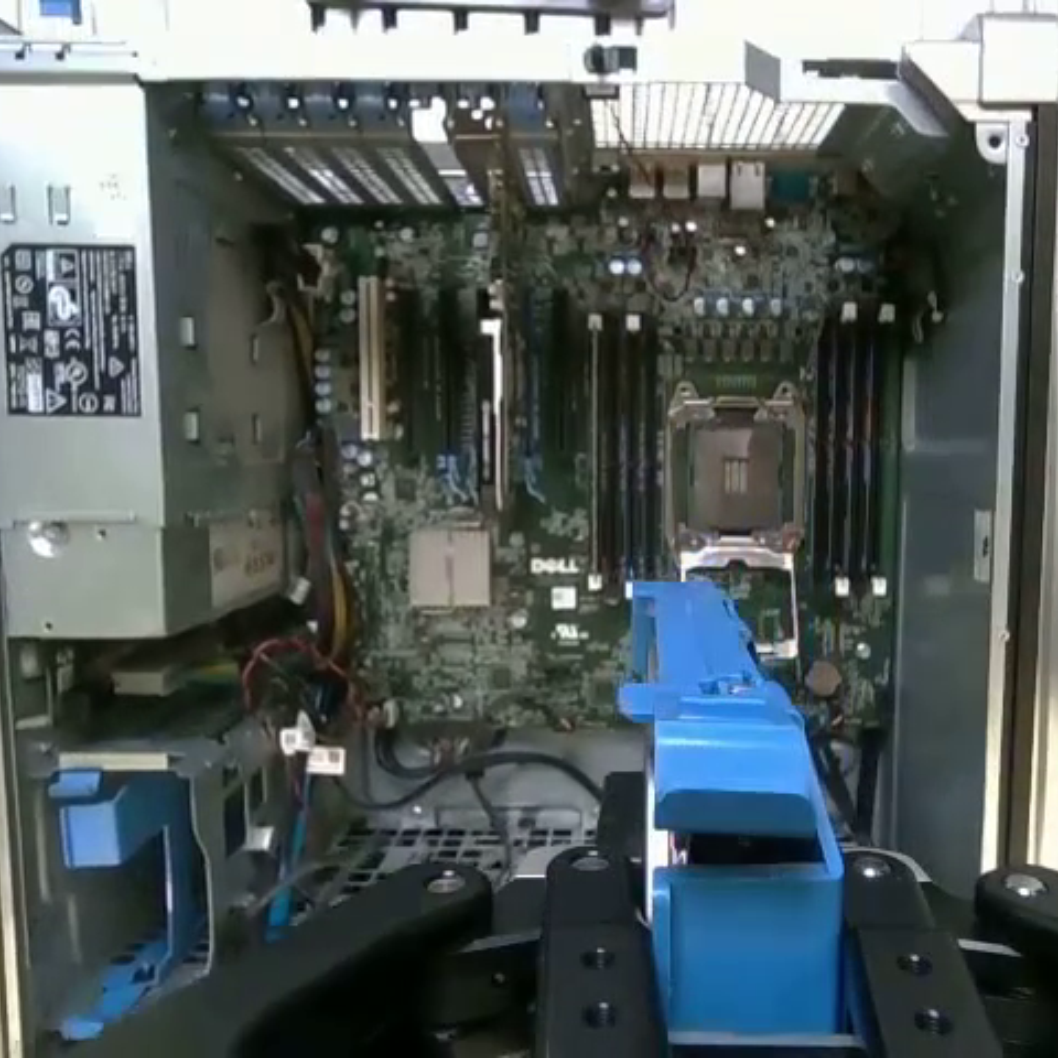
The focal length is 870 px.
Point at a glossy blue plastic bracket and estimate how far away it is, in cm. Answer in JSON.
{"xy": [748, 957], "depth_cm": 9.5}
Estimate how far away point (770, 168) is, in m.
0.45
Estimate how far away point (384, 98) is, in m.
0.33
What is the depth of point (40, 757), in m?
0.35
